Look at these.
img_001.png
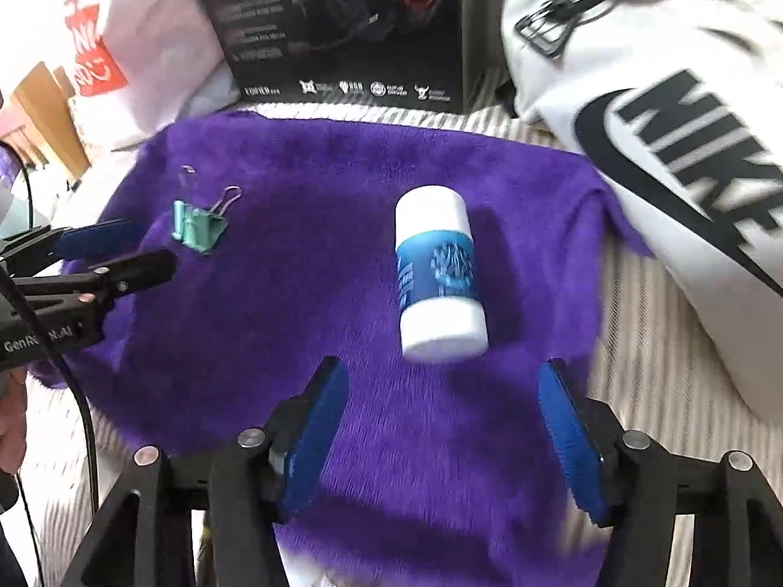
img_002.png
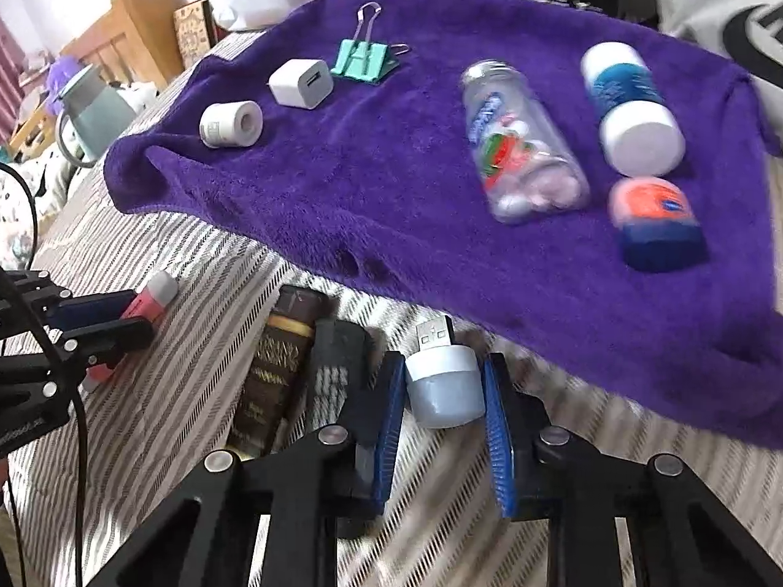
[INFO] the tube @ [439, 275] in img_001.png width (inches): 1.3
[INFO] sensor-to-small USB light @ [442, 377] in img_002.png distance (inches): 4.0
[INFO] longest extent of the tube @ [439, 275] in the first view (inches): 3.1
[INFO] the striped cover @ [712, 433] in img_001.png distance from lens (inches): 5.5
